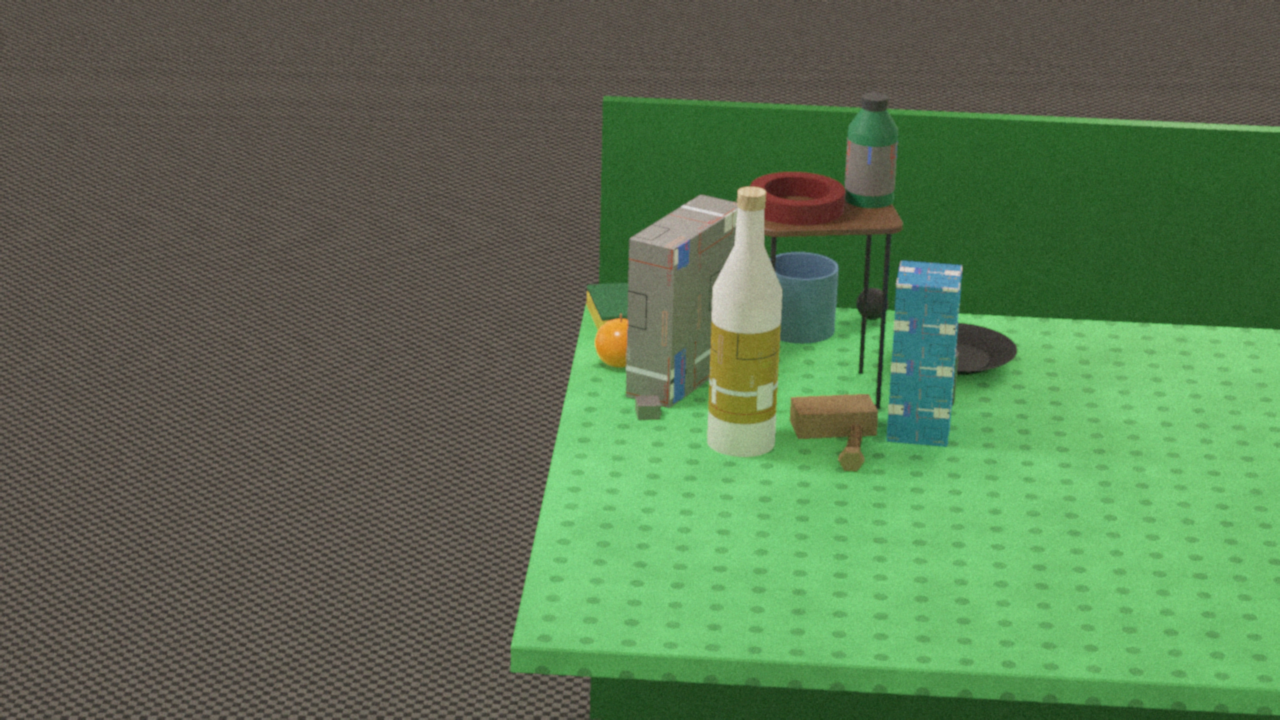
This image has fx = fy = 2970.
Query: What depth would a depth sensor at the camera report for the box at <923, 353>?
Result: 3.30 meters
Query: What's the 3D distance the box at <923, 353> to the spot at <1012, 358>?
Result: 0.26 meters
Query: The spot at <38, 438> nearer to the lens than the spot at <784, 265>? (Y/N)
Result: N
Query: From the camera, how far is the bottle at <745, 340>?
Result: 3.25 meters
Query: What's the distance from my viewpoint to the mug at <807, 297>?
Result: 3.58 meters
